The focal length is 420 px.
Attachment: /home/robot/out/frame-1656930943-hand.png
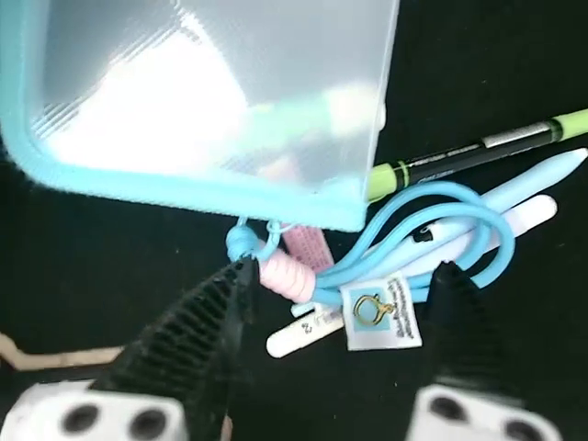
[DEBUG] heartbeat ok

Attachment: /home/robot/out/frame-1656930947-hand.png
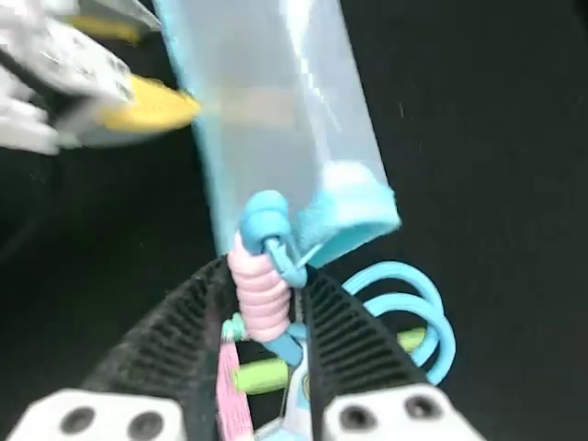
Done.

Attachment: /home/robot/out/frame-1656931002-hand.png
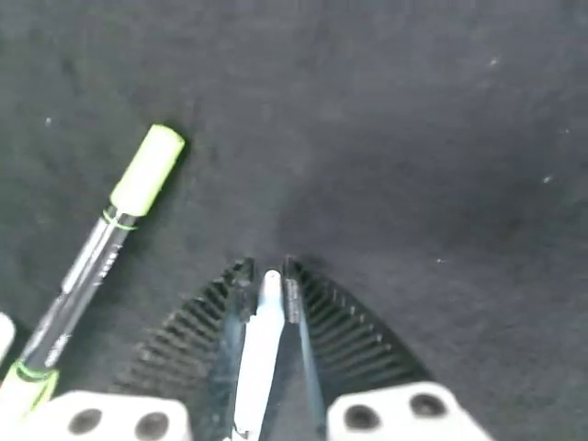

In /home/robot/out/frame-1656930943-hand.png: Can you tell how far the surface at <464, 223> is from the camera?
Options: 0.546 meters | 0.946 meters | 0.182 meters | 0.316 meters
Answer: 0.182 meters
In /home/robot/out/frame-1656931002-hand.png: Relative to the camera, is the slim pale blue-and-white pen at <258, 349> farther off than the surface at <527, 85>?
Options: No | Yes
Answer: Yes
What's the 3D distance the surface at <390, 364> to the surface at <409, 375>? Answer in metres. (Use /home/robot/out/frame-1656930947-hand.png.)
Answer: 0.005 meters.
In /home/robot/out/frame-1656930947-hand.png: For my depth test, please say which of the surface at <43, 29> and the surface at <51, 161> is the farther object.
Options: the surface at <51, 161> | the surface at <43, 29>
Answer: the surface at <51, 161>
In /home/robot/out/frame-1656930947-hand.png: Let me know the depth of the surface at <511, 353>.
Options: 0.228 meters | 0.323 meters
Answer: 0.323 meters
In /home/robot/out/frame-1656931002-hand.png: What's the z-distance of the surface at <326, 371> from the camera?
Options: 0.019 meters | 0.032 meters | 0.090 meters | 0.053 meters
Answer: 0.090 meters
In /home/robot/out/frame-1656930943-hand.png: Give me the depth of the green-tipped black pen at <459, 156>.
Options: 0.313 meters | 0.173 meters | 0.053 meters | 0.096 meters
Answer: 0.173 meters
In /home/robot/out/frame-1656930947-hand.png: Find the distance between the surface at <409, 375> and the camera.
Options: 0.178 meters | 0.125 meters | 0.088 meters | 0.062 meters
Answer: 0.088 meters
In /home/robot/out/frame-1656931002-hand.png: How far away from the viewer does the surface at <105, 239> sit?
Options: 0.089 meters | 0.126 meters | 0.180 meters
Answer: 0.126 meters
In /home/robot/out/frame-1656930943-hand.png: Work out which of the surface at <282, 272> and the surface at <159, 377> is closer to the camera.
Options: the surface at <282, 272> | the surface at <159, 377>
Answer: the surface at <159, 377>
